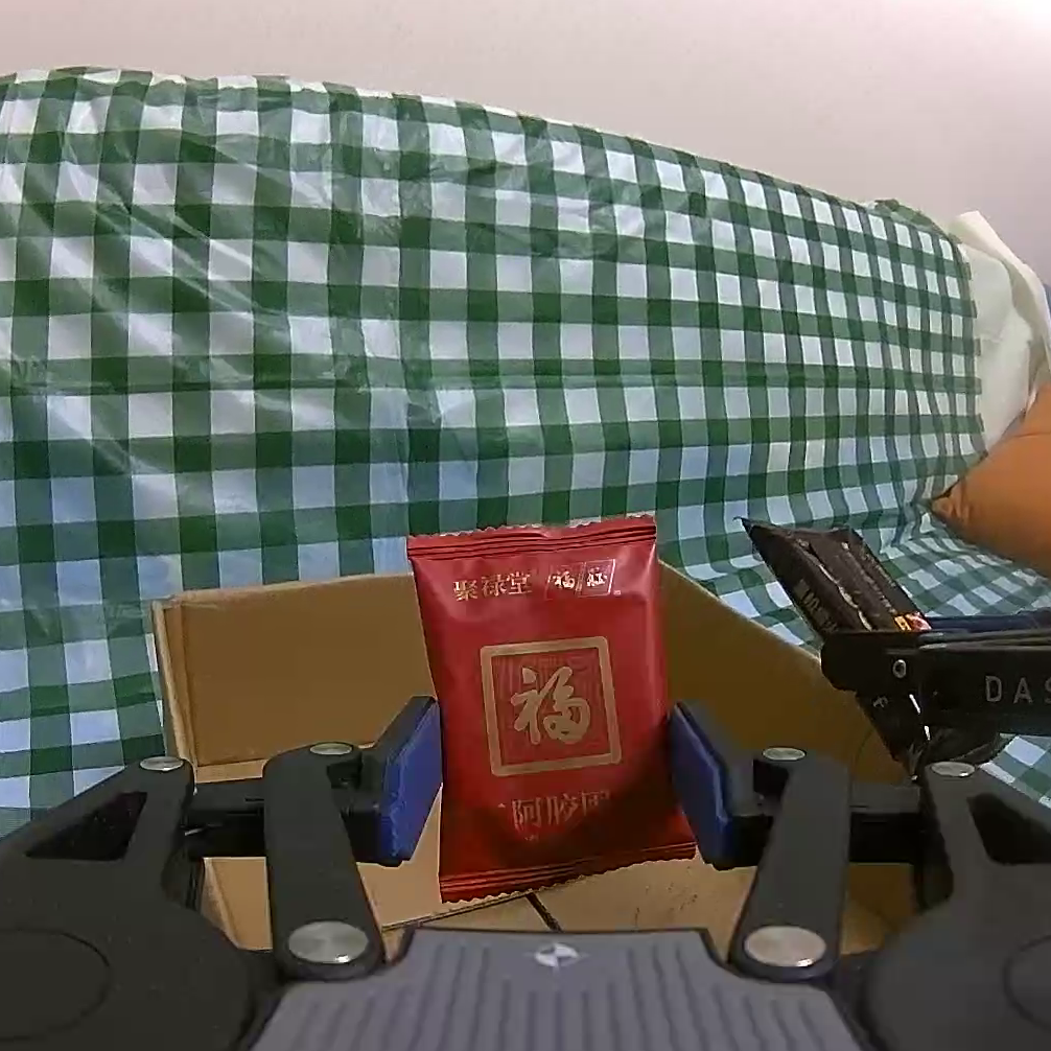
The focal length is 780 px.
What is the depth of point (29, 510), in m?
0.44
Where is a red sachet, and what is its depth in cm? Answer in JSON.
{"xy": [543, 633], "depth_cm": 14.7}
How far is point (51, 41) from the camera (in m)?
0.48
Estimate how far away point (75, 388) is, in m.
0.45
